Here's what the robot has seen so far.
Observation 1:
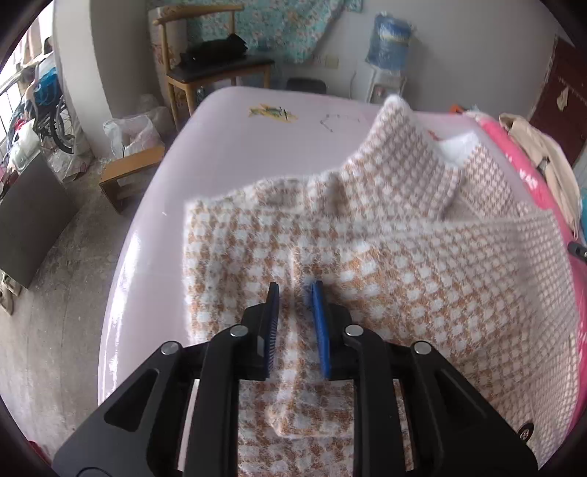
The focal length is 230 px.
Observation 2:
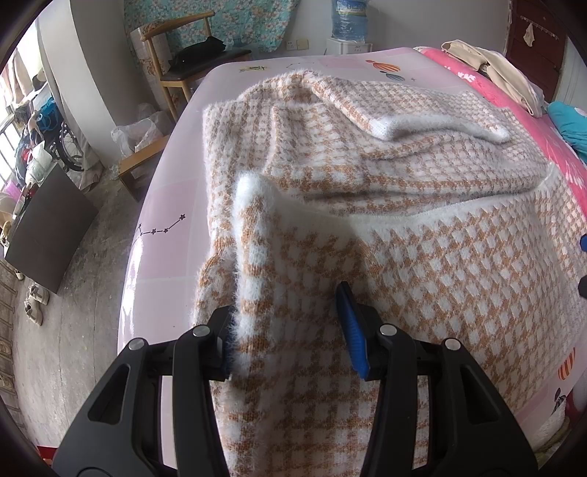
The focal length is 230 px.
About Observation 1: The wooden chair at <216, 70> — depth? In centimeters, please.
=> ~62.9 cm
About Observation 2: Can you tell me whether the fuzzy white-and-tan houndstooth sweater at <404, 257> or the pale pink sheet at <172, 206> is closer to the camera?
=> the fuzzy white-and-tan houndstooth sweater
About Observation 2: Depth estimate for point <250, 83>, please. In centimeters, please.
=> ~32.7 cm
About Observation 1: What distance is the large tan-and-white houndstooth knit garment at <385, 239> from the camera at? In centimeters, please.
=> ~14.0 cm
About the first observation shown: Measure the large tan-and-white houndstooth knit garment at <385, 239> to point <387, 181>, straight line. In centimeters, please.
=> ~6.8 cm
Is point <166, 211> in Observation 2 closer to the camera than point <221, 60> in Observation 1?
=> yes
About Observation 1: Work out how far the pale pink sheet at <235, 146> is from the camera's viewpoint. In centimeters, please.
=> ~23.1 cm
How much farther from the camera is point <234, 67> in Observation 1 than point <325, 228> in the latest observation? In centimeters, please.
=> 53.7 cm
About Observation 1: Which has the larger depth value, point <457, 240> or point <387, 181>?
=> point <387, 181>
